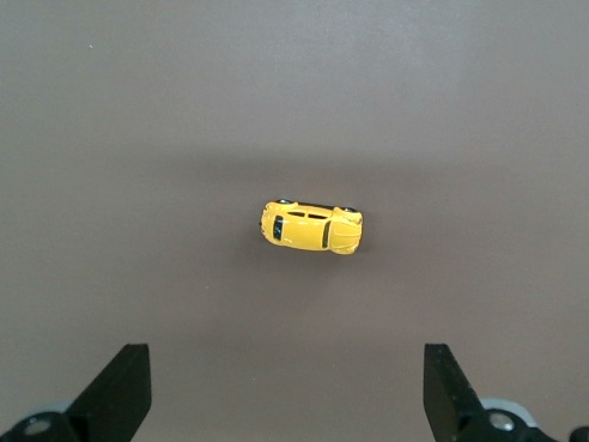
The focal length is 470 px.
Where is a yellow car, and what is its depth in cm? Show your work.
Location: (296, 225)
Edge pixels: (262, 220), (360, 233)
Size in the image = √((360 − 262)² + (233 − 220)²) = 99 px
Actual size ≈ 10.3 cm
Depth = focal length × actual size ÷ size in the image = 470 × 10.3 ÷ 99 = 48.9 cm
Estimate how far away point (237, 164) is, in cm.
49.3
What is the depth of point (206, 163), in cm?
49.5
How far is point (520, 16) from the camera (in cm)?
45.2
